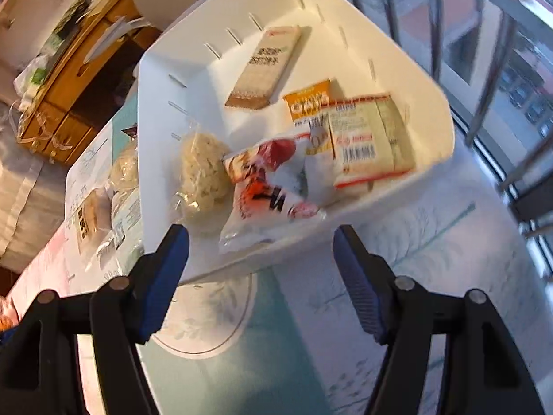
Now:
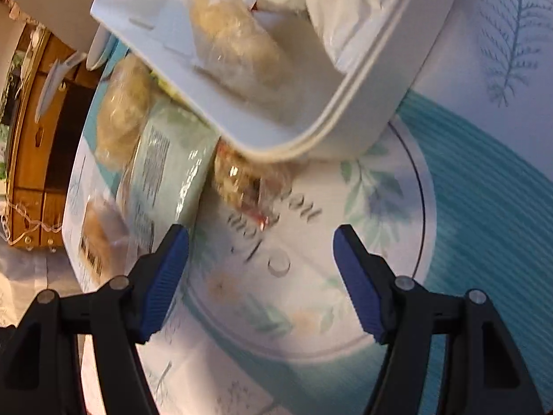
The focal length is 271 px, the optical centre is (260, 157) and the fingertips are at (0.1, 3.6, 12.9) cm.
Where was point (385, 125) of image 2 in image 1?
[248, 273]
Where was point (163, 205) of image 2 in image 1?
[132, 234]
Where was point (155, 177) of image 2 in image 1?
[134, 217]
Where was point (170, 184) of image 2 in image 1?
[140, 228]
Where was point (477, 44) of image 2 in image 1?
[324, 271]
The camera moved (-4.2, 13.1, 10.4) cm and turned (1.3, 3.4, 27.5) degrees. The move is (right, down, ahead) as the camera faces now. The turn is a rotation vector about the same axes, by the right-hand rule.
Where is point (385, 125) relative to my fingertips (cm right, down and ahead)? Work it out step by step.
Same point in image 1: (248, 273)
Lens distortion: too large to triangulate
Depth by eye ≈ 13.3 cm
Right of the camera ≈ 6.7 cm
Down from the camera ≈ -1.7 cm
From the fingertips = (right, down, depth) - fingertips = (6.7, -1.7, 13.3) - (0.1, 3.6, 12.9) = (6.6, -5.3, 0.4) cm
Between the fingers? no
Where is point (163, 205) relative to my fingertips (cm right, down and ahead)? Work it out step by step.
Same point in image 1: (132, 234)
Lens distortion: too large to triangulate
Depth by eye ≈ 17.9 cm
Right of the camera ≈ -6.8 cm
Down from the camera ≈ 3.3 cm
From the fingertips = (right, down, depth) - fingertips = (-6.8, 3.3, 17.9) - (0.1, 3.6, 12.9) = (-6.9, -0.3, 5.0) cm
Between the fingers? no
